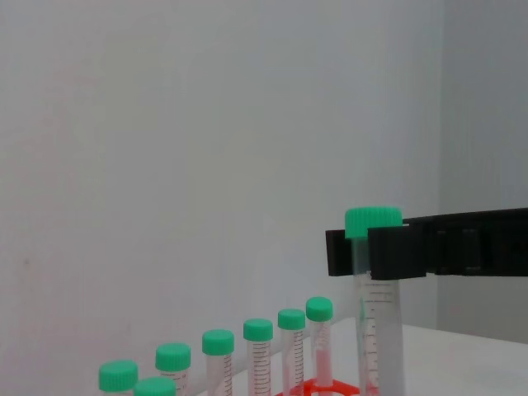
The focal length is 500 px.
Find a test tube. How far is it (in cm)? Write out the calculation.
Position in the image: (292, 319)
Endpoints: (281, 352), (303, 352)
Size in the image = 303 - 281 = 22 px
Real size ≈ 1.6 cm
Distance from the camera = focal length * real size / size in the image = 500 * 1.6 / 22 = 36.4 cm
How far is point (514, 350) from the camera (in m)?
0.649
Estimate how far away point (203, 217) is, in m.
0.556
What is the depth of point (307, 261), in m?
0.709
